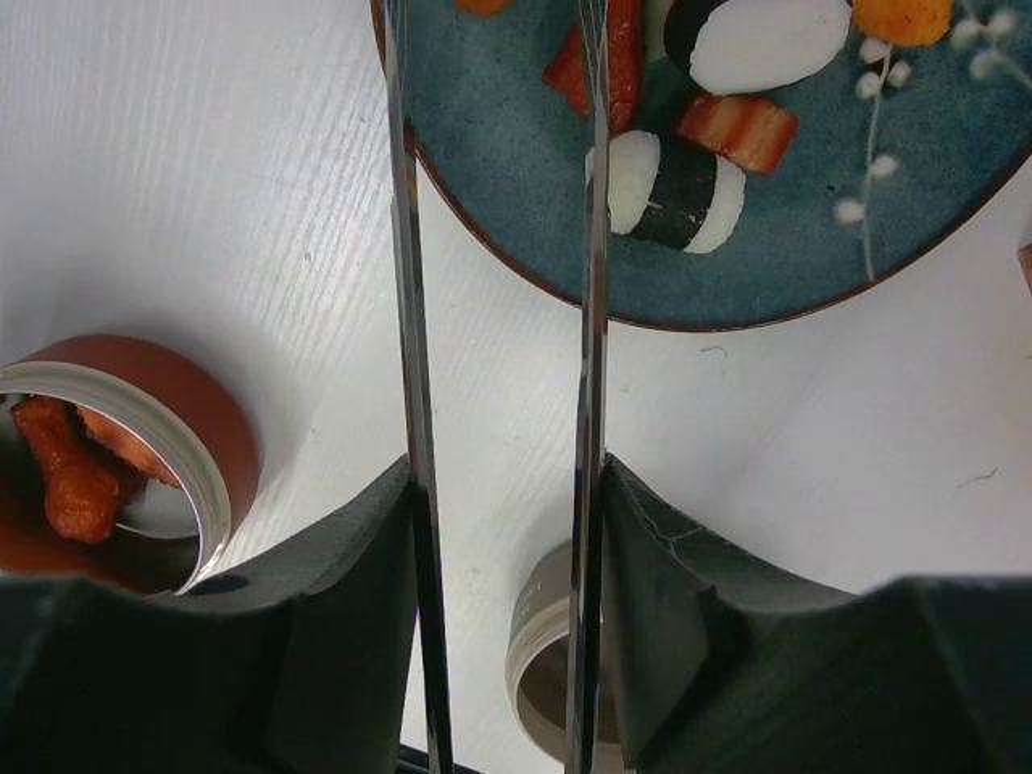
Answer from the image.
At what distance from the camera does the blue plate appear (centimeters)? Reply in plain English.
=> Approximately 21.5 centimetres.
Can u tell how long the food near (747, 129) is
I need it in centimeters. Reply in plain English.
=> Approximately 3.3 centimetres.
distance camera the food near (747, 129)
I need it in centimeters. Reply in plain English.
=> Maybe 19.3 centimetres.
